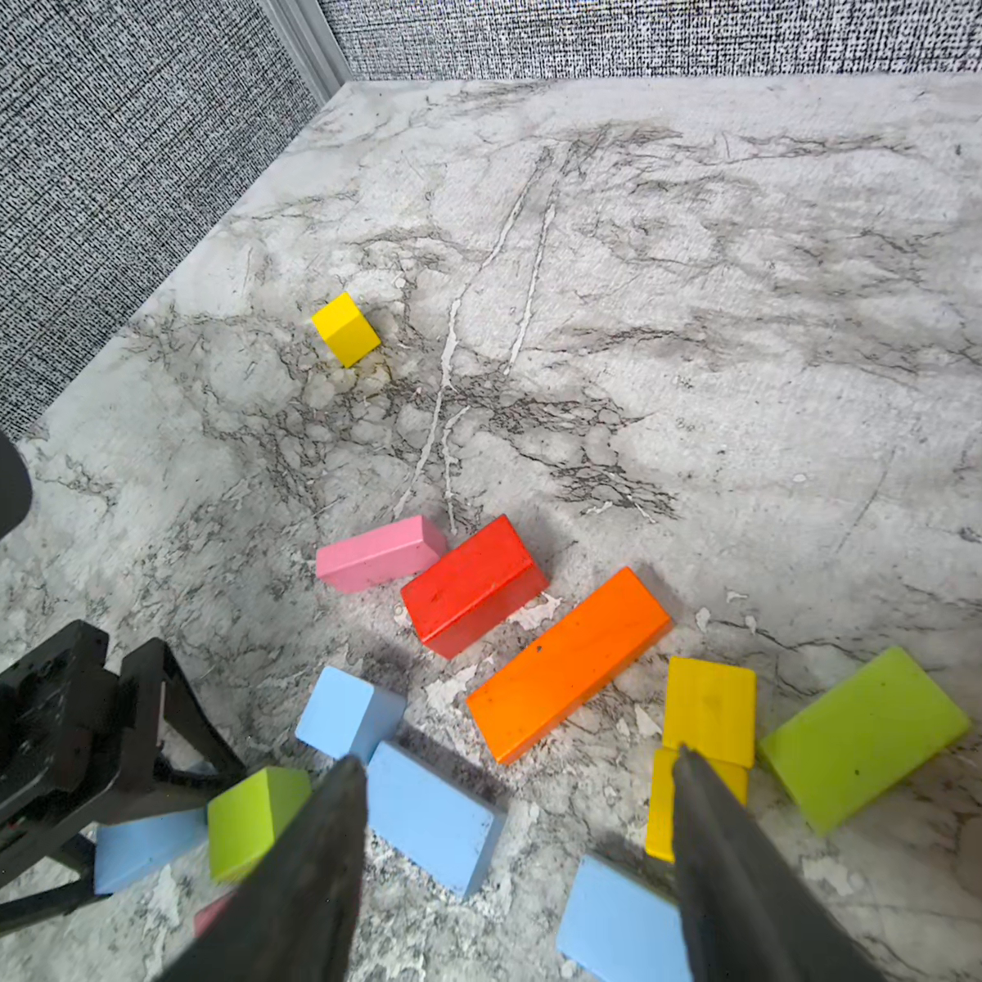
Moving straight along its axis, the tool tip reaches the level of the small yellow cube near column 340, row 322 after 0.322 m.
From the hand's current position, the pink brick near column 400, row 550 is to the left.
In the camera picture, the jaws need to travel toward the blue brick near column 618, row 935 by going down.
Lining up the fingers on the blue block near column 433, row 820 means moving them 0.036 m to the left and 0.126 m down.
